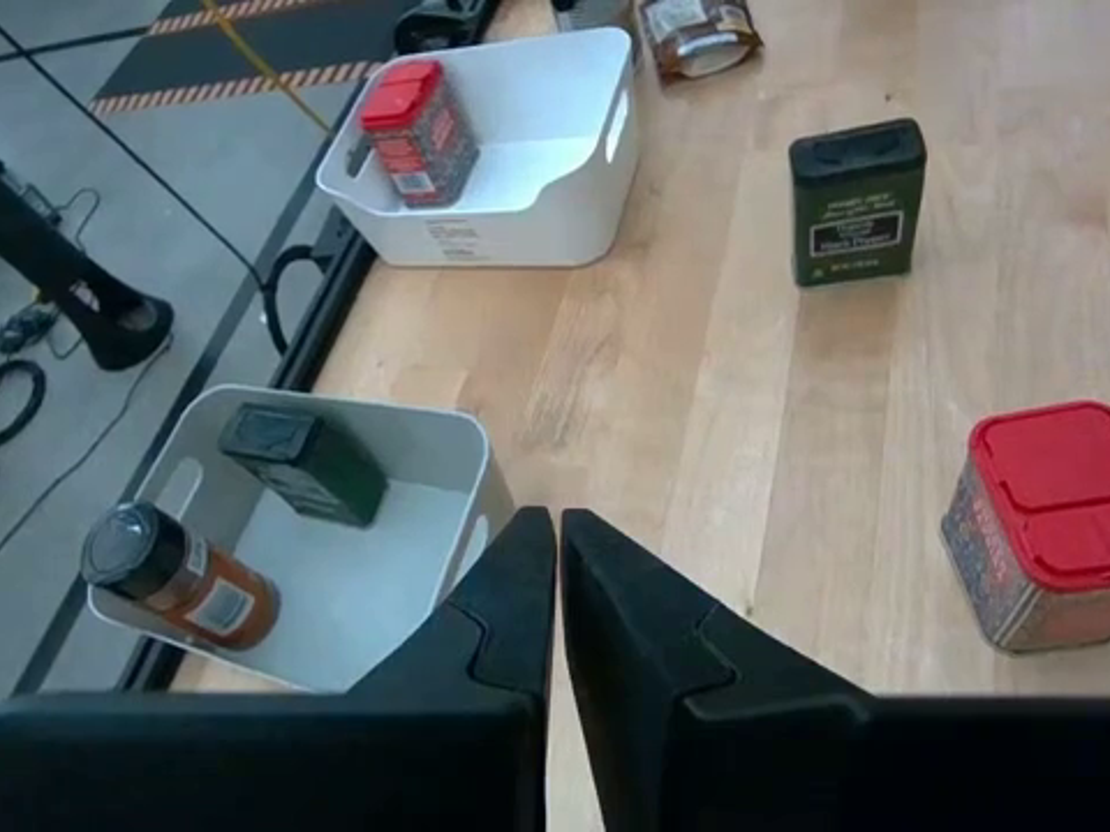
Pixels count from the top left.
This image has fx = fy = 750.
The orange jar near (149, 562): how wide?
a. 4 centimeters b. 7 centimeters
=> a
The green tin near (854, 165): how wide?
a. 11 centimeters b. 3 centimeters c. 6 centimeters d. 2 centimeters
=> c
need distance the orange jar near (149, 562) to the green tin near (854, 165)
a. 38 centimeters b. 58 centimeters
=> a
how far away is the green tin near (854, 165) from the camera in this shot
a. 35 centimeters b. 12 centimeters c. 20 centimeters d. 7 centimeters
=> a
